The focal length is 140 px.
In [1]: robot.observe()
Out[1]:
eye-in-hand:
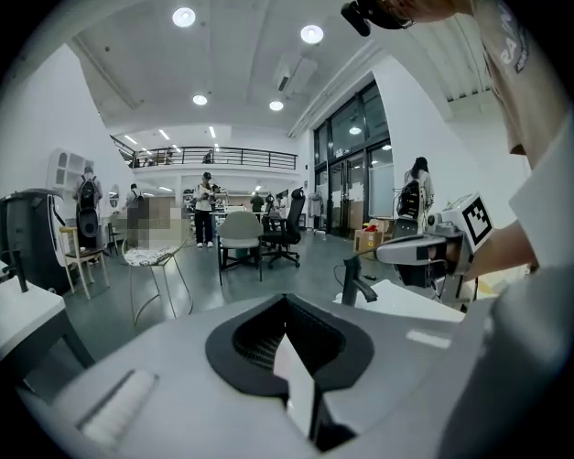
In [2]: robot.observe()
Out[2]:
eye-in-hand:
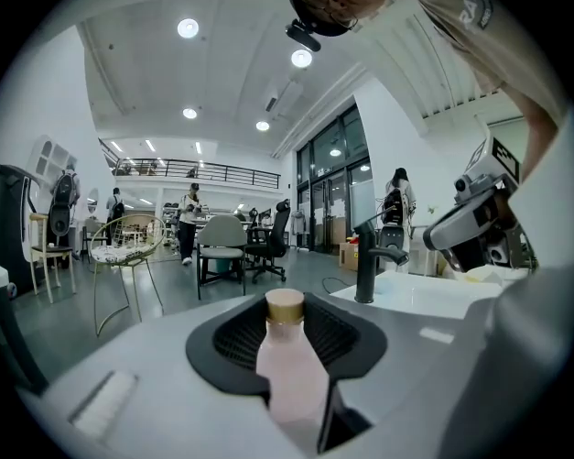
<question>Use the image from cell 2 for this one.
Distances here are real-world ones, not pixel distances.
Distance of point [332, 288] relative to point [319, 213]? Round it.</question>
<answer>3.5m.</answer>
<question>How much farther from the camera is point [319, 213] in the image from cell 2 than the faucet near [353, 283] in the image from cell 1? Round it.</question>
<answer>4.5m.</answer>
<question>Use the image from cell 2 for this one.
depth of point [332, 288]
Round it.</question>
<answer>1.6m.</answer>
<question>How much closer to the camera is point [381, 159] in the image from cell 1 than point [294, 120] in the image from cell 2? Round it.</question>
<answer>2.0m.</answer>
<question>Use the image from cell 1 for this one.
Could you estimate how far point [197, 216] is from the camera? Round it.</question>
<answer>2.8m.</answer>
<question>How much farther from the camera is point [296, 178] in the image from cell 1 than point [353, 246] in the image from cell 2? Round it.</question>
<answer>3.7m.</answer>
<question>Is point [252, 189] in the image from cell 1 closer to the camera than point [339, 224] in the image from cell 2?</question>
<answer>No.</answer>
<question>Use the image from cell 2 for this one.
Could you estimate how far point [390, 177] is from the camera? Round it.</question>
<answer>2.3m.</answer>
